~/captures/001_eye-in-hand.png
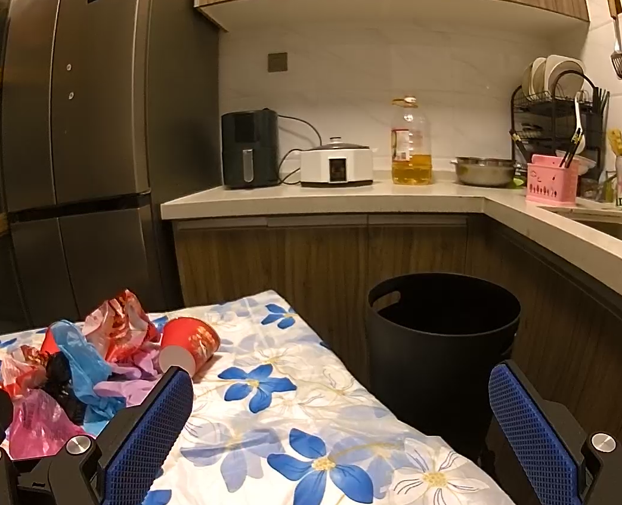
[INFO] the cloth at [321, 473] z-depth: 28.8 cm
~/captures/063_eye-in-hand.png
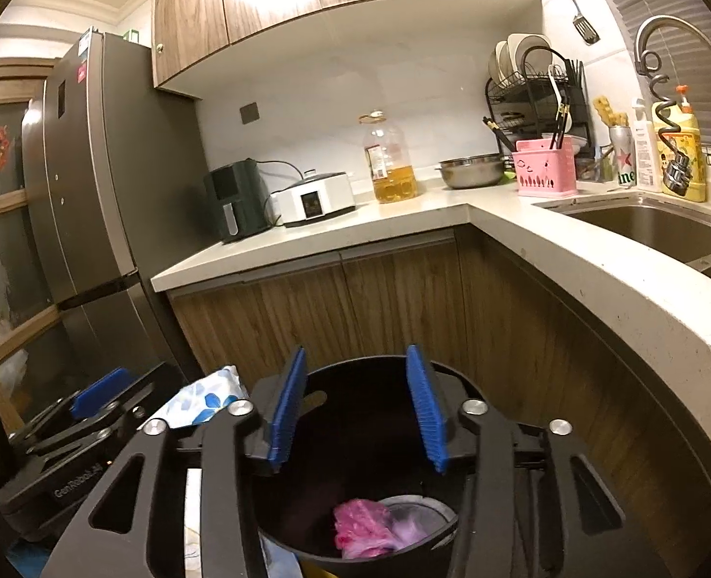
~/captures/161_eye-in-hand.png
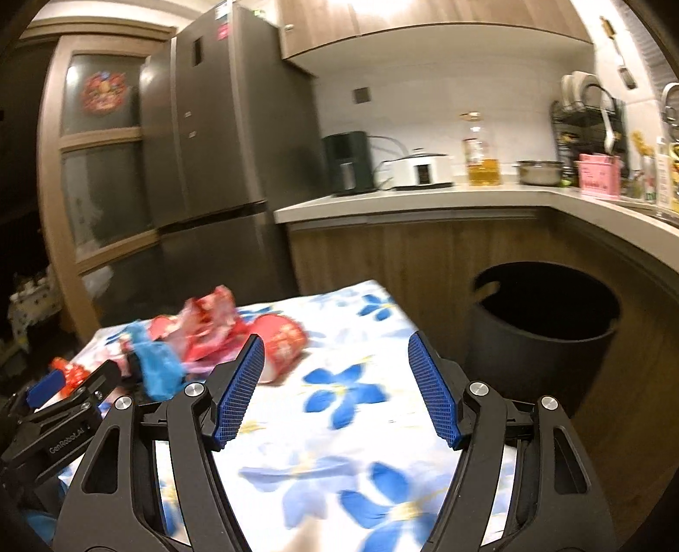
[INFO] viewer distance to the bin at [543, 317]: 33.7 cm
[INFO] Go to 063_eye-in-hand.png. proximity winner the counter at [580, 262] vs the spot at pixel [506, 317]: The counter at [580, 262]
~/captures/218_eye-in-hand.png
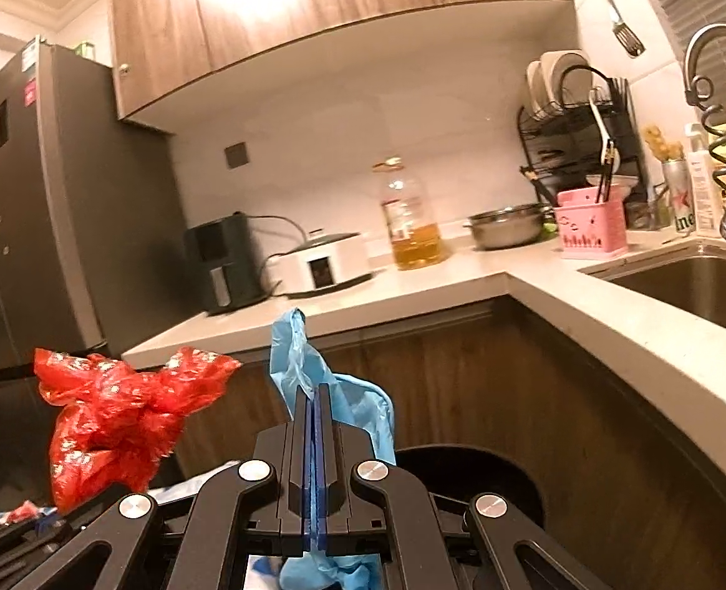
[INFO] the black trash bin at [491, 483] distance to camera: 32.9 cm
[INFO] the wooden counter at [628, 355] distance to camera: 29.6 cm
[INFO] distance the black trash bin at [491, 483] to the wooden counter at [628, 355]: 18.3 cm
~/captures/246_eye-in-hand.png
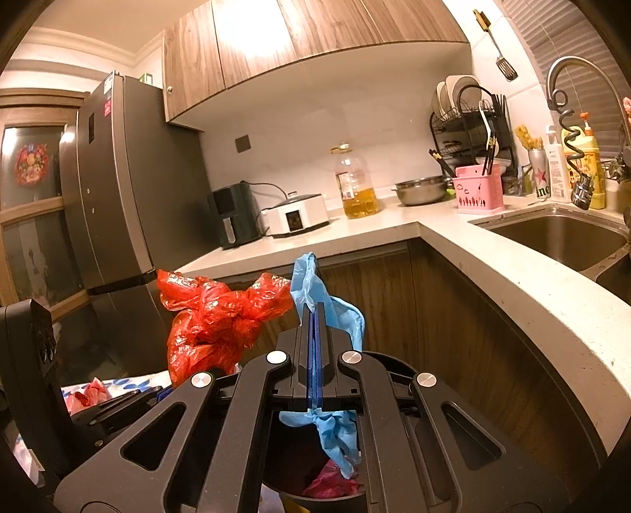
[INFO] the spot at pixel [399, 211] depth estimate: 94.5 cm
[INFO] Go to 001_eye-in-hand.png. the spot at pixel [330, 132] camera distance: 148.6 cm
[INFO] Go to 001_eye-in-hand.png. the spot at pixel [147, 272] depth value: 100.4 cm
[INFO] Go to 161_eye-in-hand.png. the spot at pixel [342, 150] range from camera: 110.0 cm
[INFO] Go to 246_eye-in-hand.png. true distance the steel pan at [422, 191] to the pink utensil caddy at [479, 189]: 42.0 cm
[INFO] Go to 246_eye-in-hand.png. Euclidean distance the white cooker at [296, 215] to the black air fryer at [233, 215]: 33.1 cm
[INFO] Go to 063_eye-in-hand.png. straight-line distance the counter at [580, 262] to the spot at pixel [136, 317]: 104.2 cm
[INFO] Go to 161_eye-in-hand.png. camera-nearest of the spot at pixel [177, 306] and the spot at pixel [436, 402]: The spot at pixel [436, 402]
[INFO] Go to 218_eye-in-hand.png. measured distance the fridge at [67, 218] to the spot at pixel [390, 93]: 111.4 cm
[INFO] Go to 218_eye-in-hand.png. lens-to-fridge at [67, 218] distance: 73.2 cm
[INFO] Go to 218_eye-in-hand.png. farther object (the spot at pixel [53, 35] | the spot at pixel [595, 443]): The spot at pixel [53, 35]
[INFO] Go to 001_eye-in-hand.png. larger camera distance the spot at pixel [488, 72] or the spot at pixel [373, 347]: The spot at pixel [488, 72]
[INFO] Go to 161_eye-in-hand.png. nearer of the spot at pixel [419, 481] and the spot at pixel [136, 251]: The spot at pixel [419, 481]
